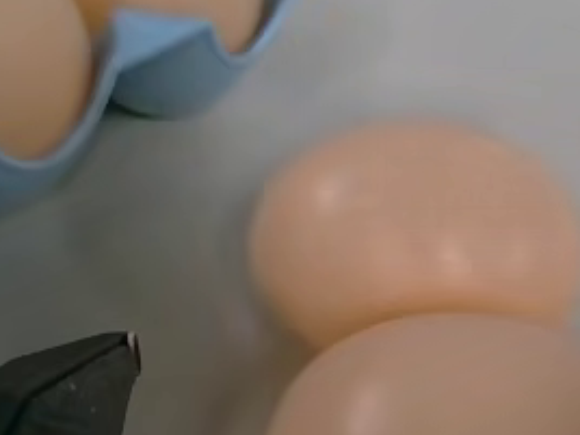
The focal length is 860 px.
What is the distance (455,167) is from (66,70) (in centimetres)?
6.3

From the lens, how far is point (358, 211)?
4.60 inches

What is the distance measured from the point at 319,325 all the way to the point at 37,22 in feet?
0.219

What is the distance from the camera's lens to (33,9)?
0.141 meters

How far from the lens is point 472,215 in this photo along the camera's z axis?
4.64 inches

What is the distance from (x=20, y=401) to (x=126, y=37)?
8.5 centimetres

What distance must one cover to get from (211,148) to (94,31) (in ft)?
0.101

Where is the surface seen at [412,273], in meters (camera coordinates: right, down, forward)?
(0.016, 0.007, 0.107)

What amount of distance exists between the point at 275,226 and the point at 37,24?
0.051 metres

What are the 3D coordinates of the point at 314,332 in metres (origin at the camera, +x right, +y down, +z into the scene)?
(0.004, 0.016, 0.117)

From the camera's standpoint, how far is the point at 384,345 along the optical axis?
0.306ft

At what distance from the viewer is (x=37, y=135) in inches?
5.48

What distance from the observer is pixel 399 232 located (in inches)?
4.45

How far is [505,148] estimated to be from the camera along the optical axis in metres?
0.130

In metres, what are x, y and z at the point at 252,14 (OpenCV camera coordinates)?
(-0.007, -0.038, 0.167)

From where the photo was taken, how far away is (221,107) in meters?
0.177

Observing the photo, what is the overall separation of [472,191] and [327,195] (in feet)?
0.068

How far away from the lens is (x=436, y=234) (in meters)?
0.113
